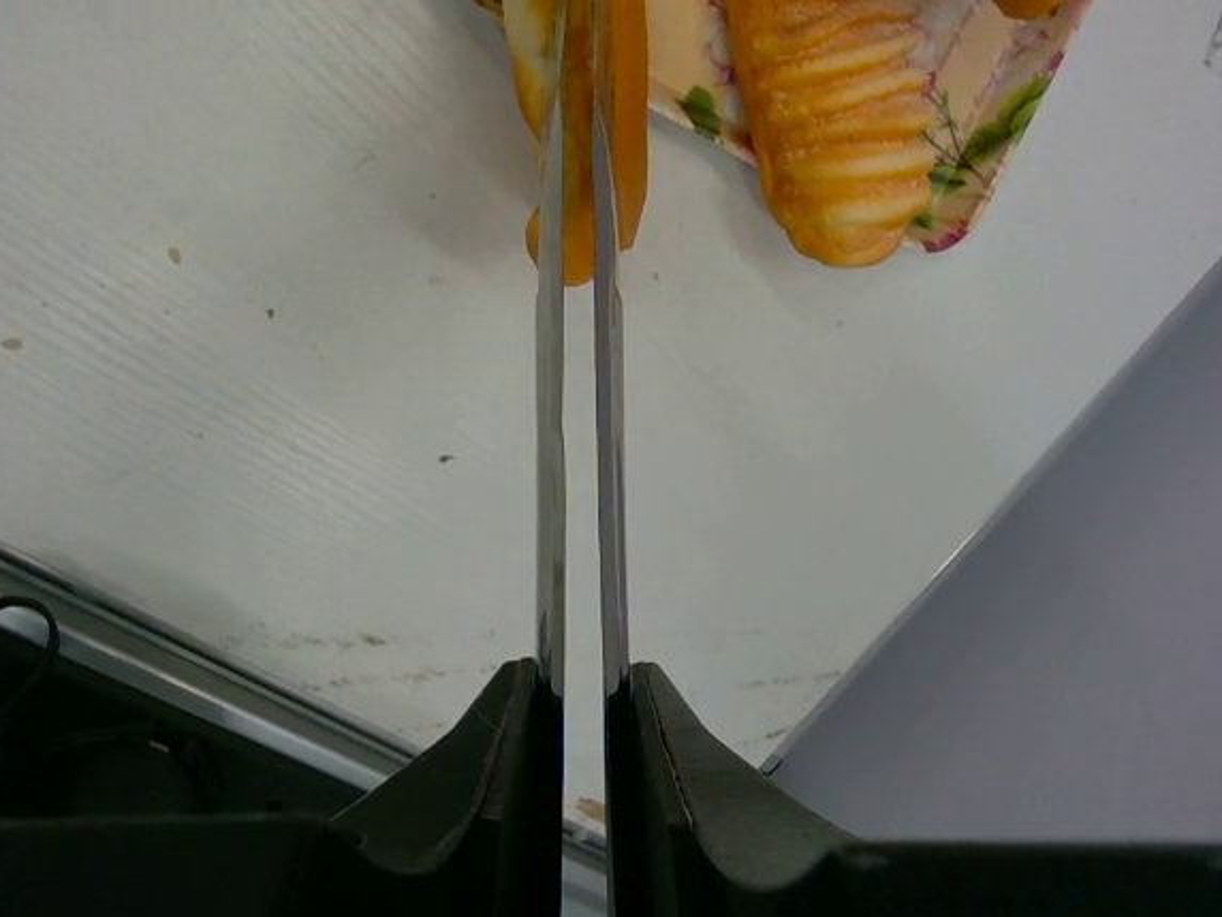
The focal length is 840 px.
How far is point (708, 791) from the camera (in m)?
0.087
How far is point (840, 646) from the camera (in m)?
0.402
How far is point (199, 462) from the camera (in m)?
0.267
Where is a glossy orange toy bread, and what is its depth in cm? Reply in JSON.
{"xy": [840, 116], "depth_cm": 24.2}
